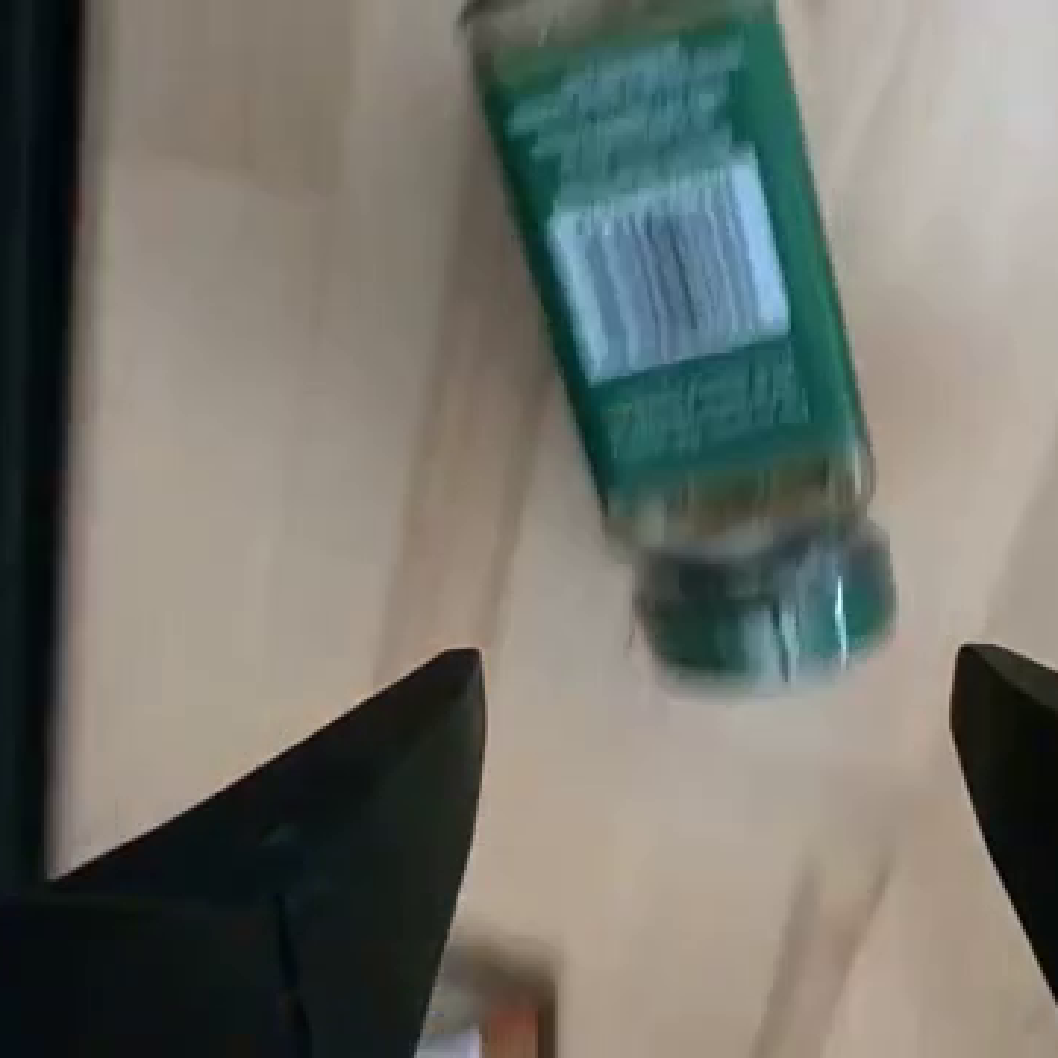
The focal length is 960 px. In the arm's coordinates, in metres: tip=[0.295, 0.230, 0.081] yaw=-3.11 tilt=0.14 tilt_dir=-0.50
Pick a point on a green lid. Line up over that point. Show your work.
Green lid: pixel (771, 615)
Going straight down, the gripper lands at: (731, 579)
Gap right in the picture ≈ 0.007 m
Gap up in the picture ≈ -0.006 m
Picture right, in the arm's axes = (cos(yaw), sin(yaw)) = (cos(-3.11), sin(-3.11)) = (-1.000, -0.032)
Picture up, in the arm's axes = (-sin(yaw), cos(yaw)) = (0.032, -1.000)
Move = gap right × picture right + gap up × picture up = 0.007 × (-1.000, -0.032) + (-0.006) × (0.032, -1.000) = (-0.007, 0.006) m
Goal = tip + move = (0.295, 0.230) + (-0.007, 0.006) = (0.288, 0.236) m
Length of the move = √((-0.007)² + 0.006²) = 0.009 m
Lined up before the move (within 0.02 m)? 0.009 < 0.02, so yes
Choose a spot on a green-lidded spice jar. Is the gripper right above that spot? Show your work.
Green-lidded spice jar: pixel (636, 86)
Going straight down, the gripper lands at: (731, 579)
Gap right in the picture ≈ -0.014 m
Gap up in the picture ≈ 0.068 m
Picture right, in the arm's axes = (cos(yaw), sin(yaw)) = (cos(-3.11), sin(-3.11)) = (-1.000, -0.032)
Picture up, in the arm's axes = (-sin(yaw), cos(yaw)) = (0.032, -1.000)
Move = gap right × picture right + gap up × picture up = -0.014 × (-1.000, -0.032) + 0.068 × (0.032, -1.000) = (0.016, -0.068) m
Goal = tip + move = (0.295, 0.230) + (0.016, -0.068) = (0.311, 0.162) m
Length of the move = √(0.016² + (-0.068)²) = 0.070 m
Lined up (within 0.02 m)? 0.070 ≥ 0.02, so no
